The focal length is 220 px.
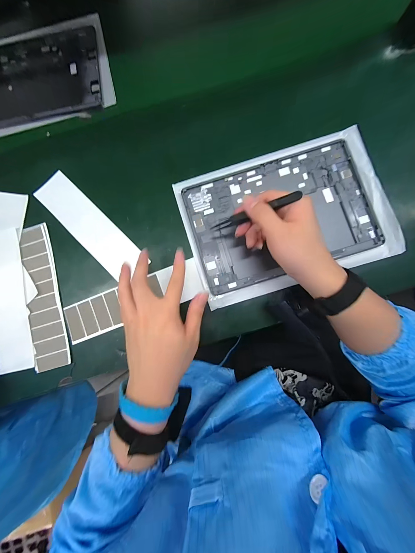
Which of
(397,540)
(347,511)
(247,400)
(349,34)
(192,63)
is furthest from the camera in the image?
(192,63)

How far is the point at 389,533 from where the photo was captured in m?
0.155

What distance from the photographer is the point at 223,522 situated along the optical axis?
16.1 cm

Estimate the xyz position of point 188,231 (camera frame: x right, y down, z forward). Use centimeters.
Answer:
(-2.9, -6.7, 32.2)

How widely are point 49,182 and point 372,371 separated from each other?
1.754ft

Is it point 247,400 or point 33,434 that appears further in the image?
point 33,434

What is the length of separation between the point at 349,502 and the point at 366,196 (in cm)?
34.8

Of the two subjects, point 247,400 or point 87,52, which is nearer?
point 247,400

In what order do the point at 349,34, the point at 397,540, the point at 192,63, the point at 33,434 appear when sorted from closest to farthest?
the point at 397,540
the point at 349,34
the point at 33,434
the point at 192,63

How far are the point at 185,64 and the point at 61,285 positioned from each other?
2.026 ft

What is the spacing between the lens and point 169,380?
235 millimetres

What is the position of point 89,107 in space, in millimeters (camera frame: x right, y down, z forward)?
(-201, -287, 358)

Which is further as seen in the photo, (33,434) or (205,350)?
(33,434)

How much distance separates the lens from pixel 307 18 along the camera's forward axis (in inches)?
17.44

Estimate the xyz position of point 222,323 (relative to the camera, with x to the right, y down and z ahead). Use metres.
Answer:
(0.023, 0.069, 0.320)

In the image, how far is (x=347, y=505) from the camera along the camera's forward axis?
0.174m

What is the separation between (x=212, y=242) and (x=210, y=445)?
242mm

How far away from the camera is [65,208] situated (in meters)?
0.342

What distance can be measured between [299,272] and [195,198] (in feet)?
0.608

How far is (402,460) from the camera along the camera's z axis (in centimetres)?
19.2

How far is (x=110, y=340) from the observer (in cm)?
33.8

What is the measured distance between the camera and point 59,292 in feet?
1.079

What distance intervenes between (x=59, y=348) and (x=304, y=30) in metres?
0.773
